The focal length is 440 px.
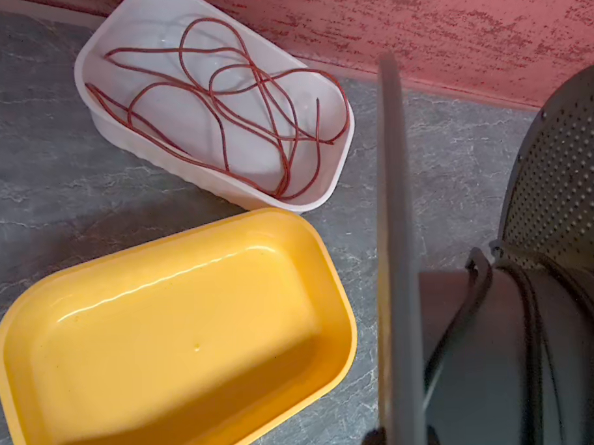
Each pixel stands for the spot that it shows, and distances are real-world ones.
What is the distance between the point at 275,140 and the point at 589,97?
1.391 ft

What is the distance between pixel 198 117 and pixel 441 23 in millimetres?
326

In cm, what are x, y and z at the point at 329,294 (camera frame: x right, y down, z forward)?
(3.5, 6.5, 43.6)

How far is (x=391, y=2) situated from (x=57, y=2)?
0.350 metres

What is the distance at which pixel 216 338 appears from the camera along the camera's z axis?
43.7cm

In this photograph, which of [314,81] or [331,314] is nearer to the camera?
[331,314]

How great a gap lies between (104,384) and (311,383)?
0.541ft

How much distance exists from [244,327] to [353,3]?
0.362 m

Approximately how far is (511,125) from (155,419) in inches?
24.99

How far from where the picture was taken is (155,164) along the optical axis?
47.6cm

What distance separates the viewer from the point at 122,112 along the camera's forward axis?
47.6 cm

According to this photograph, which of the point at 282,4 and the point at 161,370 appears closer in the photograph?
the point at 161,370

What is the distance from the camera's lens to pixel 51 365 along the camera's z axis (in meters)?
0.397

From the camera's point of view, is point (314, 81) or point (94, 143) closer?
point (94, 143)

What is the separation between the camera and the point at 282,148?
51.8 cm

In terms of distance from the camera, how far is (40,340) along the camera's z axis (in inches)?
15.65

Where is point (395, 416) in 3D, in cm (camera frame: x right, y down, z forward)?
(1.6, 2.8, 6.8)

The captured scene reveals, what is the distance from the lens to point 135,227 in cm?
45.2

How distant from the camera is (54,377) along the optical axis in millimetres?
395

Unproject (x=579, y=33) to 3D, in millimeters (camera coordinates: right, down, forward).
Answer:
(424, -268, 574)

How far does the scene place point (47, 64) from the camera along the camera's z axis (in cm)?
47.7

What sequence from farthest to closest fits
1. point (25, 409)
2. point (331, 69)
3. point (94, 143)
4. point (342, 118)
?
1. point (331, 69)
2. point (342, 118)
3. point (94, 143)
4. point (25, 409)

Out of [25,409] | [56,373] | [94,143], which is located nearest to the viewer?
[25,409]
